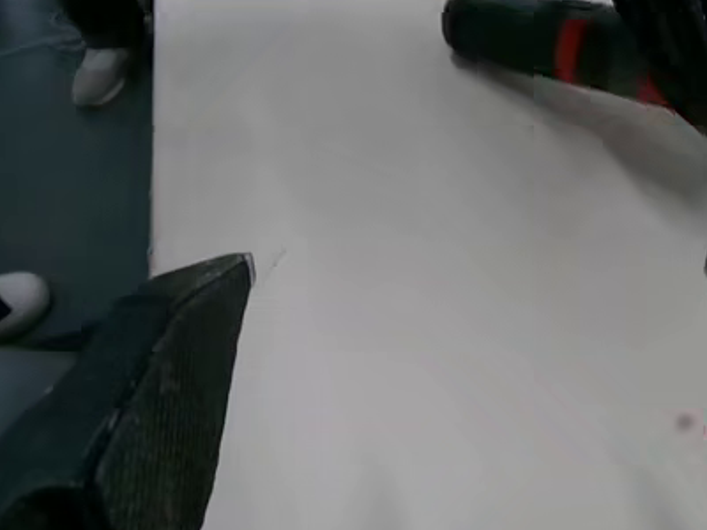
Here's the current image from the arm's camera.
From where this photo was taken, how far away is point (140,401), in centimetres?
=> From where the picture was taken, point (140,401) is about 6.8 cm away.
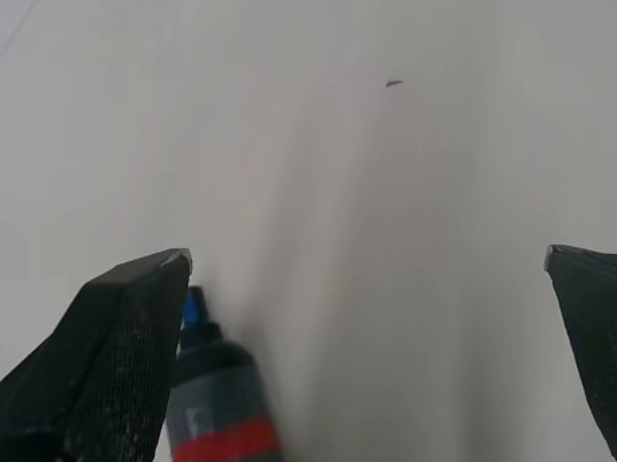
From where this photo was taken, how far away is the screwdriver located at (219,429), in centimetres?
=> From where the picture was taken, the screwdriver located at (219,429) is about 16.4 cm away.
